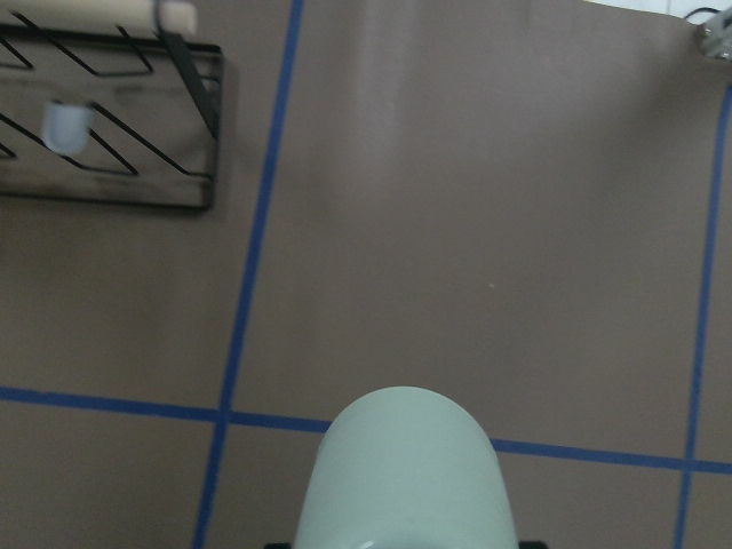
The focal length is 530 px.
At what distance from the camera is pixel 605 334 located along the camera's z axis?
0.46 meters

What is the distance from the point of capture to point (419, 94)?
44.8 cm

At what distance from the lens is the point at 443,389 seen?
1.434 ft

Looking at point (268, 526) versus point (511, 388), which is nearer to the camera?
point (268, 526)

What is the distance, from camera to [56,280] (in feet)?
1.32

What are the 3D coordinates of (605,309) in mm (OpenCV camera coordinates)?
(207, 28, 460)

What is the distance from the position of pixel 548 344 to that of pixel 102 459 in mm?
366

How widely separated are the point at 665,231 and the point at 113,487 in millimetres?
503

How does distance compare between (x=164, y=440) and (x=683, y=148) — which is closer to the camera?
(x=164, y=440)

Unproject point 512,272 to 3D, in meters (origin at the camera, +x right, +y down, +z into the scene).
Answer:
(0.125, -0.003, 0.450)

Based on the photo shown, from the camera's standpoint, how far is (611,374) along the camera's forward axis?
1.501 feet

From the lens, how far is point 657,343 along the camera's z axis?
465 millimetres

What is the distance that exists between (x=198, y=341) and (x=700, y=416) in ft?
1.43

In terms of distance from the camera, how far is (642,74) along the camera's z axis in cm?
47.6

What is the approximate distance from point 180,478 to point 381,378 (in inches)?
6.80

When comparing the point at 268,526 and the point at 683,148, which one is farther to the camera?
the point at 683,148

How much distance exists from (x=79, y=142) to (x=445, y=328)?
0.29 meters

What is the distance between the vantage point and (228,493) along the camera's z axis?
1.347 feet

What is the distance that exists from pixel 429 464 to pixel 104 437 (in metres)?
0.35

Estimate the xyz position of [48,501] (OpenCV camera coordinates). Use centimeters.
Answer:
(-23.6, 16.7, 39.3)

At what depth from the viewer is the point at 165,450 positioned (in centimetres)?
40.6

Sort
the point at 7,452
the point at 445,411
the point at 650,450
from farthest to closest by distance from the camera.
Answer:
1. the point at 650,450
2. the point at 7,452
3. the point at 445,411

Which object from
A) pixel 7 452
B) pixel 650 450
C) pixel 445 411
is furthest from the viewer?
pixel 650 450
